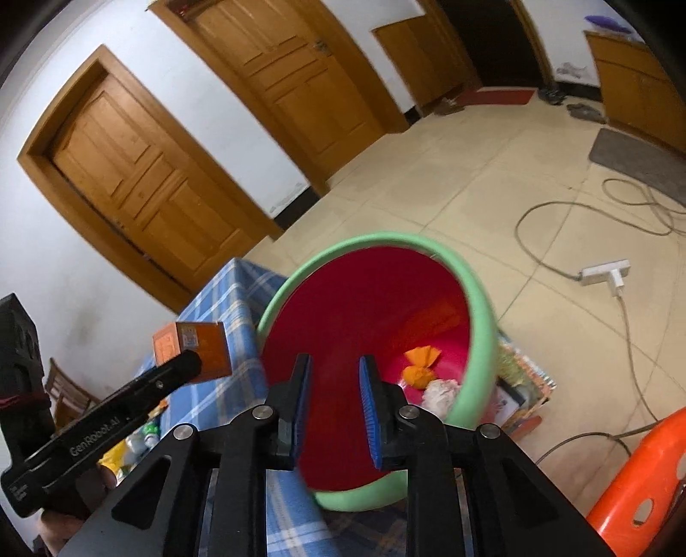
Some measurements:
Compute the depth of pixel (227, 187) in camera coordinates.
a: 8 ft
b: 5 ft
b
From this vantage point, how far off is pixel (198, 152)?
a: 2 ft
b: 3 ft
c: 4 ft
c
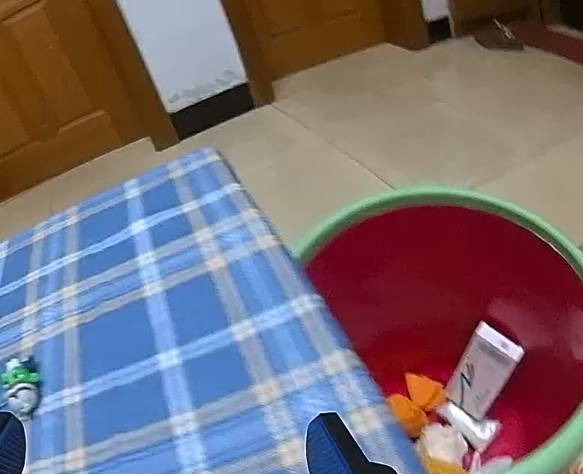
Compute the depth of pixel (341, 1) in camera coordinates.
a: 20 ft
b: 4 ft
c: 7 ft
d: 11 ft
c
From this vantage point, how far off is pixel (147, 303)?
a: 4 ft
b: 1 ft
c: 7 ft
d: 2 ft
b
